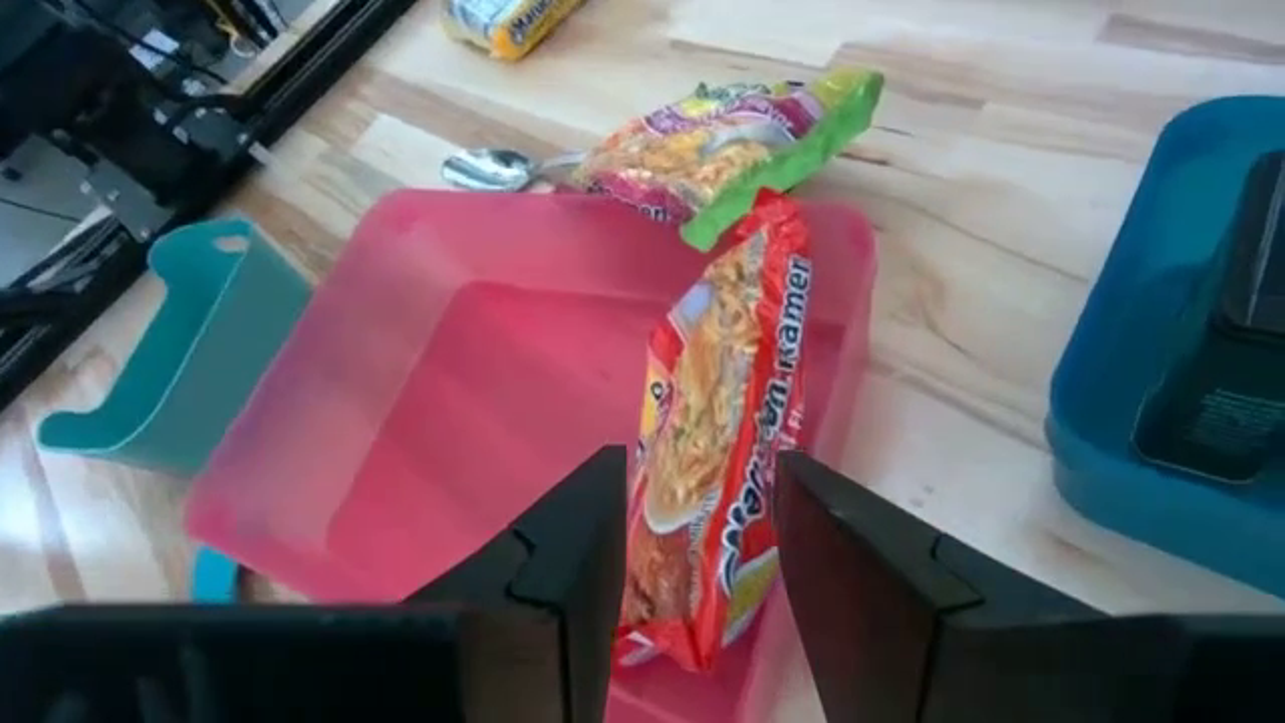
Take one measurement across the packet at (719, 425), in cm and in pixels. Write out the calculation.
Real size ~ 13.3 cm
Edge pixels: (686, 667), (748, 215)
Size in pixels = sqrt((748 - 686)**2 + (667 - 215)**2) = 456 px
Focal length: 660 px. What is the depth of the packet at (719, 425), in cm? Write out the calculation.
Distance = focal length * real size / size in pixels = 660 * 13.3 / 456 = 19.2 cm
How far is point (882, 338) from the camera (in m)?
0.273
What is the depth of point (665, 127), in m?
0.305
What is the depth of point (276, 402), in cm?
30.8
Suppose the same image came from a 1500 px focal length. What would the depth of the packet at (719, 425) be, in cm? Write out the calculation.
Distance = focal length * real size / size in pixels = 1500 * 13.3 / 456 = 43.8 cm
